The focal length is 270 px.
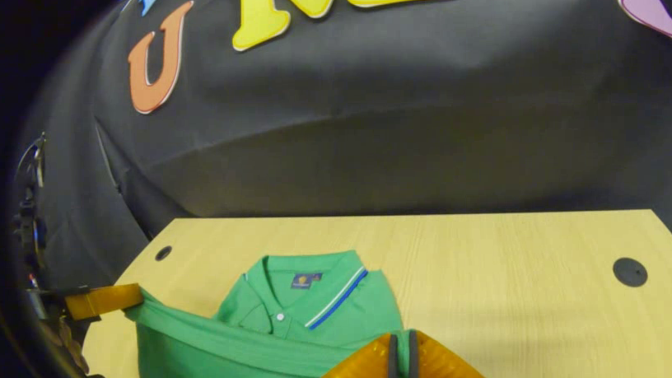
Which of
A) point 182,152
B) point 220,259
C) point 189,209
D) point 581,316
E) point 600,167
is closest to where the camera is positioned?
point 581,316

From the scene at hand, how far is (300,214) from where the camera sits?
0.48 metres

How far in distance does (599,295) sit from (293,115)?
0.46 meters

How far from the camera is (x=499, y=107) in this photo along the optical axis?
26.1cm

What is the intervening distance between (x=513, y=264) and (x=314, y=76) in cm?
36.6

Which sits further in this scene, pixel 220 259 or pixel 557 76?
pixel 220 259

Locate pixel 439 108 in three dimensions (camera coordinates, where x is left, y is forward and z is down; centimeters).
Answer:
(-11.8, 29.1, -11.4)

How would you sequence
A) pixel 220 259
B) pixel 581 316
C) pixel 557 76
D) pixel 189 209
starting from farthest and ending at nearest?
pixel 189 209, pixel 220 259, pixel 557 76, pixel 581 316

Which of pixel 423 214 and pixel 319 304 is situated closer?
pixel 319 304

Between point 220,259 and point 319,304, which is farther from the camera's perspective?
point 220,259

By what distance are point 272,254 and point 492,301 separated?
31.7 cm

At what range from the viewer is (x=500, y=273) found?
236 mm

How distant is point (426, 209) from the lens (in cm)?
38.5

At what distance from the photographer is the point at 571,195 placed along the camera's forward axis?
27.7cm

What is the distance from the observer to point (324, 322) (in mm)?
246

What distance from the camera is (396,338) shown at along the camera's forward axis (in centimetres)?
11.3

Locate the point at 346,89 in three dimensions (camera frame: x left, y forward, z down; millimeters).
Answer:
(-6, 321, -145)

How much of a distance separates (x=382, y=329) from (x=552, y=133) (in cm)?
33.4

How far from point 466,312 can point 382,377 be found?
0.17 m

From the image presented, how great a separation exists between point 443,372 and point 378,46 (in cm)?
34.9

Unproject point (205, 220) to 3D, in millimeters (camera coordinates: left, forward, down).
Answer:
(328, 598, 74)

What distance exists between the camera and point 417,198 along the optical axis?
0.38m

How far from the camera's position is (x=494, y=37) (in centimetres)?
21.8
